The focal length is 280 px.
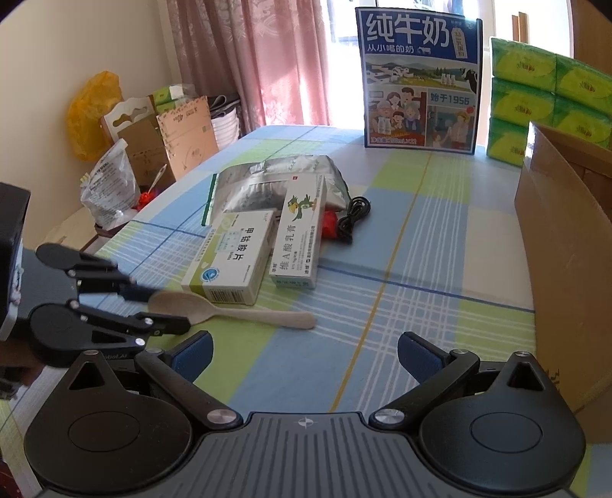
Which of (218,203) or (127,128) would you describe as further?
(127,128)

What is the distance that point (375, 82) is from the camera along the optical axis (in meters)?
0.418

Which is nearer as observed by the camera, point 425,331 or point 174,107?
point 425,331

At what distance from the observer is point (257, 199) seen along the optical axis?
13.47 inches

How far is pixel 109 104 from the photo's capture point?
102.9cm

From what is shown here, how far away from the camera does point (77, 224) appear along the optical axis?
1.090 meters

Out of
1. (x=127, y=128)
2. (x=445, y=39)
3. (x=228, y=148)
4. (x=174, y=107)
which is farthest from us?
(x=174, y=107)

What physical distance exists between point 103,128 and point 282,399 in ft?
4.803

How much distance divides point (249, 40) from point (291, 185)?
4.766 ft

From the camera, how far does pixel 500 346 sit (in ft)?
0.626

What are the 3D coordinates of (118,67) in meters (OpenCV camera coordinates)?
(-1.163, -1.227, 1.175)

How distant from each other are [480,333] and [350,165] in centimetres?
34.6

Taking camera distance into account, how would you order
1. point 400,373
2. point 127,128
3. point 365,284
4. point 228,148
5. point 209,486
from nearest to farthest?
point 209,486 < point 400,373 < point 365,284 < point 228,148 < point 127,128

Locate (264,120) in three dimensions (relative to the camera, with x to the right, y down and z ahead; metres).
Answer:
(-0.233, -0.836, 1.505)

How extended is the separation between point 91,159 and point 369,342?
62.87 inches

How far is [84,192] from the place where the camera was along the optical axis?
2.789 feet

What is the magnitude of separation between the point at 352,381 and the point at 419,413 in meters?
0.146

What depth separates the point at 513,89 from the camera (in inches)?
13.36

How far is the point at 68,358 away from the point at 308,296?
0.205 metres

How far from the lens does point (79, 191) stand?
1.236 meters

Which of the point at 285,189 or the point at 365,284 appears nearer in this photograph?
the point at 365,284

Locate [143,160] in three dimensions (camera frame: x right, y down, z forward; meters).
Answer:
(-0.691, -0.446, 1.033)

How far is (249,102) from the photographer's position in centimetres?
142.1
